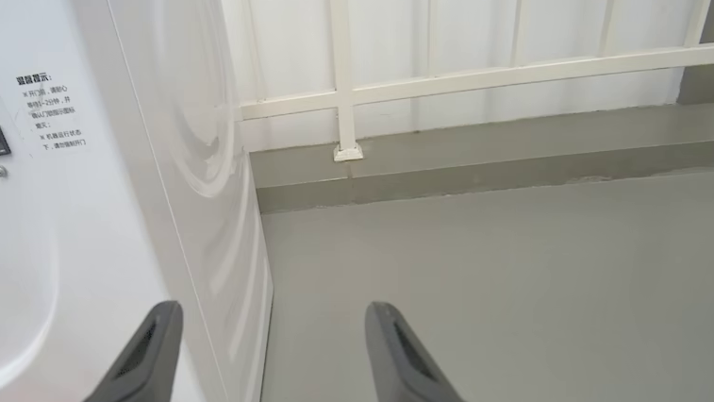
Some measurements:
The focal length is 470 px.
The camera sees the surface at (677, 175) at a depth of 1.3m.
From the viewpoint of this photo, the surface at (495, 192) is 1.3m away.
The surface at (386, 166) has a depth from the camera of 1.3m.
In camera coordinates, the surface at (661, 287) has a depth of 0.9m.
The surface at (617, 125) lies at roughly 1.4m from the camera.
